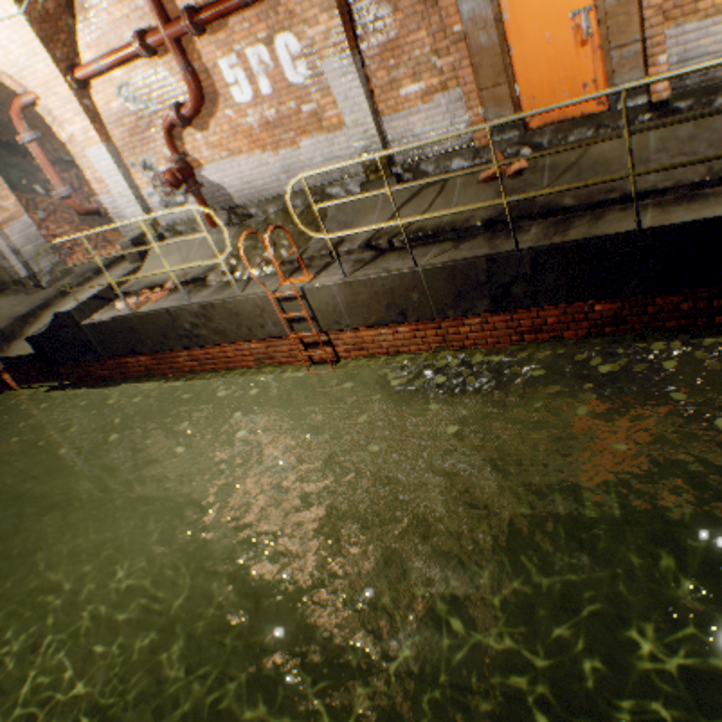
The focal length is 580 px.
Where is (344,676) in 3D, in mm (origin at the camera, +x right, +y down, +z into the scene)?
(-212, 4750, 8481)

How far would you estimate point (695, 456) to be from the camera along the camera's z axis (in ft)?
21.9

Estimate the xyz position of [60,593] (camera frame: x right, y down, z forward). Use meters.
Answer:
(-6.29, 4.97, 12.79)

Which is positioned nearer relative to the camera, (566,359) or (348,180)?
(566,359)

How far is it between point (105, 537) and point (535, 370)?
11.0 m

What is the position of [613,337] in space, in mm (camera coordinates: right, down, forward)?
(2867, -259, 6247)

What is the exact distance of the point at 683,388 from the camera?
20.5 feet

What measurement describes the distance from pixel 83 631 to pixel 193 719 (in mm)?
3753

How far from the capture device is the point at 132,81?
32.3 feet

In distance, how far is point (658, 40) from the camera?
630 centimetres

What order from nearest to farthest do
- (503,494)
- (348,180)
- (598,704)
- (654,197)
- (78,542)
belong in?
(654,197)
(598,704)
(503,494)
(348,180)
(78,542)

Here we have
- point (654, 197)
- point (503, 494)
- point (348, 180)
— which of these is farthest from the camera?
point (348, 180)

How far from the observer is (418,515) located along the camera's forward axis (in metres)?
9.38

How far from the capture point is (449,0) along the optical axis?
7.05m

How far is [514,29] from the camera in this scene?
22.9 ft

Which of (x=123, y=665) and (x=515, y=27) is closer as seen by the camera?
(x=515, y=27)

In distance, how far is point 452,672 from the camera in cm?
771

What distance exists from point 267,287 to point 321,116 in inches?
106

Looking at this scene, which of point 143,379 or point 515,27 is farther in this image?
point 143,379

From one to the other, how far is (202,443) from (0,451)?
6.75 m

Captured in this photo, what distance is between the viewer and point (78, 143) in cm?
1095

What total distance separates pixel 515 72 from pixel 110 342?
24.6ft

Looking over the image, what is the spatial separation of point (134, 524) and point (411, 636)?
7.36 metres
